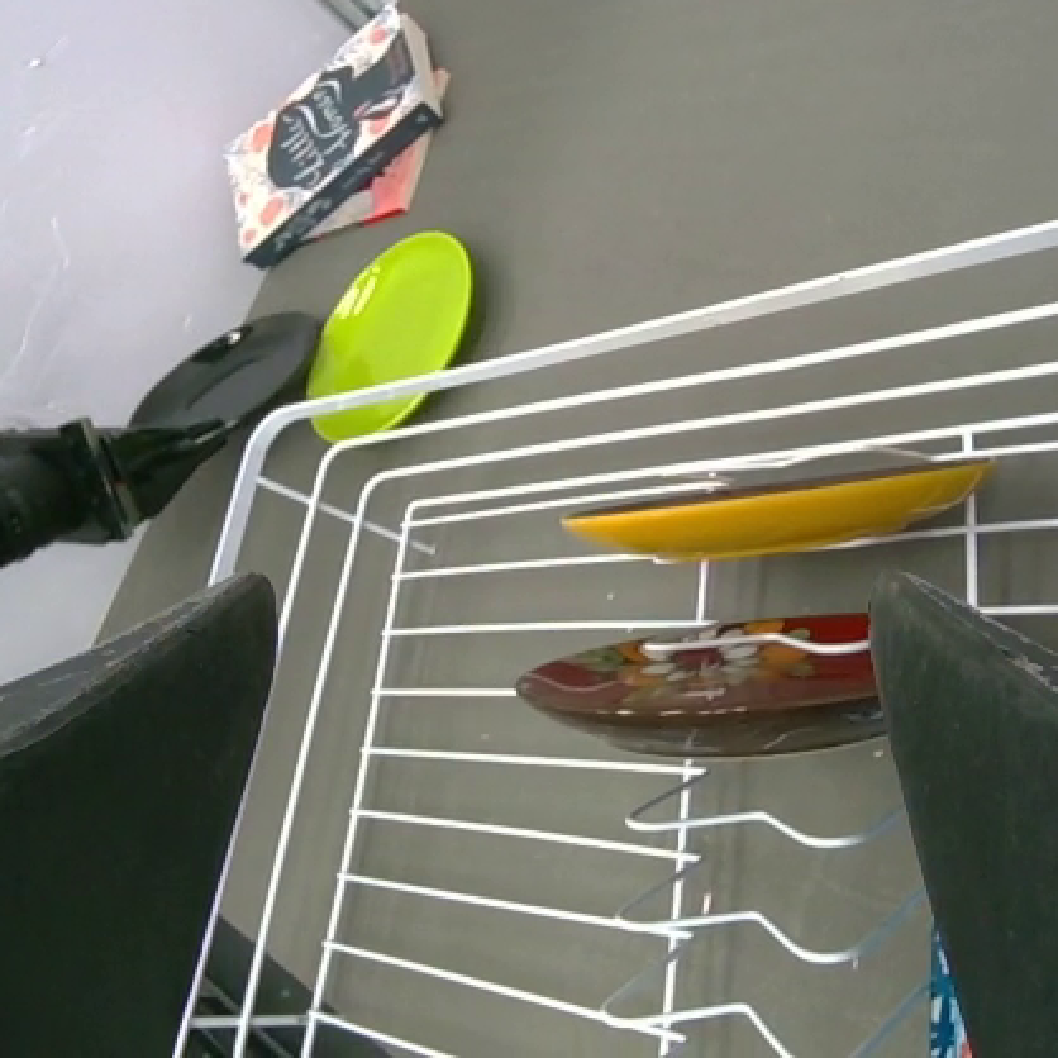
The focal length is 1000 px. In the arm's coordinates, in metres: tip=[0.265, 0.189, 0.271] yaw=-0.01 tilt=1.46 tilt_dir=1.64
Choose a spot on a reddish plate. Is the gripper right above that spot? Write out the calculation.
Reddish plate: at (745, 689)
Where the gripper would land: (1014, 860)
Gap right in the image ≈ -0.034 m
Gap up in the image ≈ 0.029 m
Image right, in the arm's axes = (cos(yaw), sin(yaw)) = (cos(-0.01), sin(-0.01)) = (1.000, -0.010)
Image up, in the arm's axes = (-sin(yaw), cos(yaw)) = (0.010, 1.000)
Move = gap right × image right + gap up × image up = -0.034 × (1.000, -0.010) + 0.029 × (0.010, 1.000) = (-0.034, 0.029) m
New position = tip + move = (0.265, 0.189) + (-0.034, 0.029) = (0.231, 0.218) m
Length of the move = √((-0.034)² + 0.029²) = 0.045 m
Lined up (within 0.02 m)? 0.045 ≥ 0.02, so no
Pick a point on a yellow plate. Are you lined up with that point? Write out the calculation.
Yellow plate: at (768, 520)
Where the gripper would land: (1014, 860)
Gap right in the image ≈ -0.021 m
Gap up in the image ≈ 0.076 m
Image right, in the arm's axes = (cos(yaw), sin(yaw)) = (cos(-0.01), sin(-0.01)) = (1.000, -0.010)
Image up, in the arm's axes = (-sin(yaw), cos(yaw)) = (0.010, 1.000)
Move = gap right × image right + gap up × image up = -0.021 × (1.000, -0.010) + 0.076 × (0.010, 1.000) = (-0.020, 0.076) m
New position = tip + move = (0.265, 0.189) + (-0.020, 0.076) = (0.245, 0.265) m
Length of the move = √((-0.020)² + 0.076²) = 0.079 m
Lined up (within 0.02 m)? 0.079 ≥ 0.02, so no
